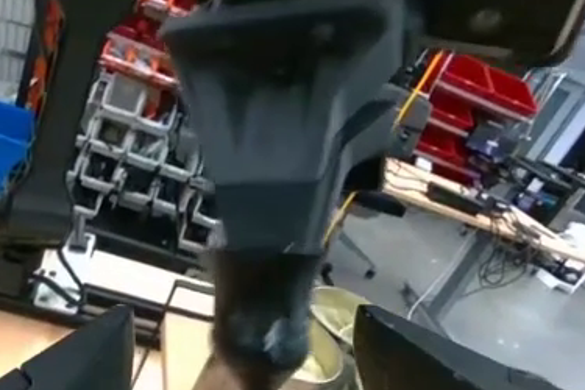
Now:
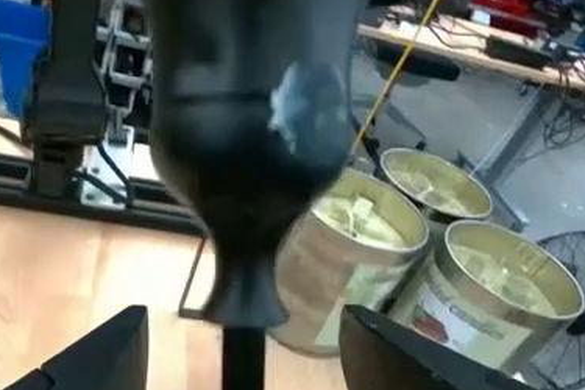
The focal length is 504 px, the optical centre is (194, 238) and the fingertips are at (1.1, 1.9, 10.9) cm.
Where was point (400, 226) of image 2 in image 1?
[320, 358]
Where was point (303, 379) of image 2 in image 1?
out of view
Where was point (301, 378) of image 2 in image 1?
out of view
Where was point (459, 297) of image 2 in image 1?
out of view
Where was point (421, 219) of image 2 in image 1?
[339, 353]
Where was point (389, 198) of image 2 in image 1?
[313, 331]
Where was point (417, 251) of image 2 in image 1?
[331, 383]
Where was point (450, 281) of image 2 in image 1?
out of view
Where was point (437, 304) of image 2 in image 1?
out of view
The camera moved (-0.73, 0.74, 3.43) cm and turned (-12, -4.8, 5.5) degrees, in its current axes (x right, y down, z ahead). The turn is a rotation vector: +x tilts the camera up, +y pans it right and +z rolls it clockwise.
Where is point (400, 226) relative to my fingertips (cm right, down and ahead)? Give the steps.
Same point in image 1: (320, 358)
Lens distortion: small
Corrected for the turn = (320, 358) rotated by (12, 4.8, -5.5) degrees = (368, 237)
Parallax in x = 368 − 400 = -32 px
Pixels from centre = 368 − 194 = 174 px
Depth = (focal length × move right − pixels from centre × move ahead) / parallax = (504 × (-0.73) − 174 × 3.43) / (-32) = (-367.92 − 596.82) / (-32) = -964.74 / (-32) = 30.1 cm
Right of the camera = (x − centre x) × depth / focal length = (400 − 194) × 30.1 / 504 = 12.3 cm
Down from the camera = (y − centre y) × depth / focal length = (226 − 238) × 30.1 / 504 = -0.7 cm
From the fingertips = (right, down, depth) − fingertips = (12.3, -0.7, 30.1) − (1.1, 1.9, 10.9) = (11.2, -2.6, 19.2) cm
Would the fingertips close on that exact spot? no
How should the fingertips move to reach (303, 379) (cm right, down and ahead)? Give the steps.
Same point in image 1: out of view, so can't triangulate
Depth ≈ 29.1 cm
Right of the camera = (x − centre x) × depth / focal length = (303 − 194) × 29.1 / 504 = 6.3 cm
Down from the camera = (y − centre y) × depth / focal length = (379 − 238) × 29.1 / 504 = 8.1 cm
From the fingertips = (right, down, depth) − fingertips = (6.3, 8.1, 29.1) − (1.1, 1.9, 10.9) = (5.2, 6.2, 18.2) cm
Would the fingertips close on that exact spot? no
